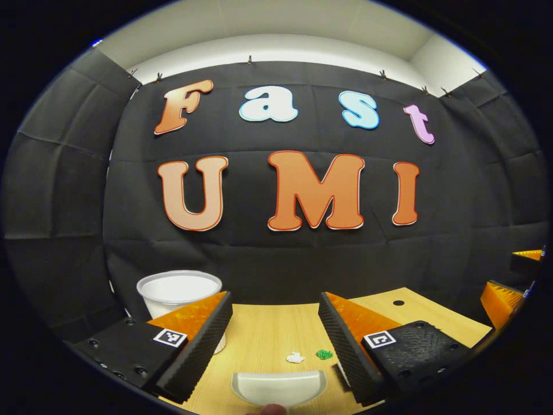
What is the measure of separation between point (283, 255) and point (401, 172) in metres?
0.737

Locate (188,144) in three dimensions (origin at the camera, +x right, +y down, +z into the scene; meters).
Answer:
(-0.420, -0.343, 0.768)

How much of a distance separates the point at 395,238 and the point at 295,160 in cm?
65.0

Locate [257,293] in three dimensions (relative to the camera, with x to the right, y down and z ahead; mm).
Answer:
(-85, 447, 757)

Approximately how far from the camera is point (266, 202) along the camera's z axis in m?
0.766

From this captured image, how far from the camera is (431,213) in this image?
775 millimetres

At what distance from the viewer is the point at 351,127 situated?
0.771 m

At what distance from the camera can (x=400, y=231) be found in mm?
775

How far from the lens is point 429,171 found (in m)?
0.775

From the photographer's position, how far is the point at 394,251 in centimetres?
77.6

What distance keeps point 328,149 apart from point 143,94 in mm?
1267

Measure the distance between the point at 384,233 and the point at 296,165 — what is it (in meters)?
0.552

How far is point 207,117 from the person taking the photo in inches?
30.37

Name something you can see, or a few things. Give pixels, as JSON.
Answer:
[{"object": "white dustpan", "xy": [279, 387]}, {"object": "desk", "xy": [263, 328]}]

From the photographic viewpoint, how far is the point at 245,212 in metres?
0.762
